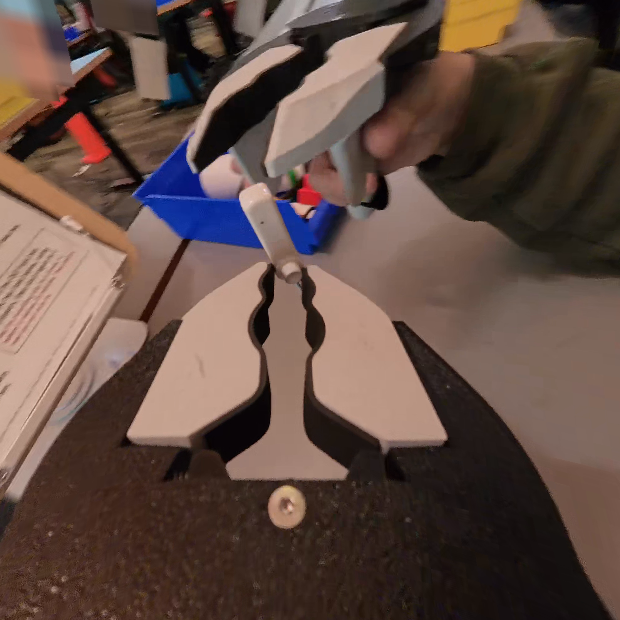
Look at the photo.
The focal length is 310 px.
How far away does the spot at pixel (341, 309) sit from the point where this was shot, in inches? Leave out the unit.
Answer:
3.9
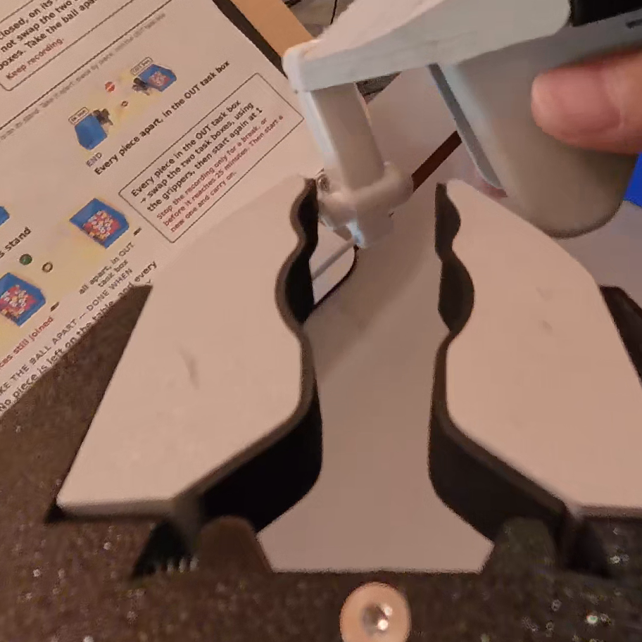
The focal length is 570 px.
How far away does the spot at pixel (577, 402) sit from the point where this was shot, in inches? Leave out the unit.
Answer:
2.9
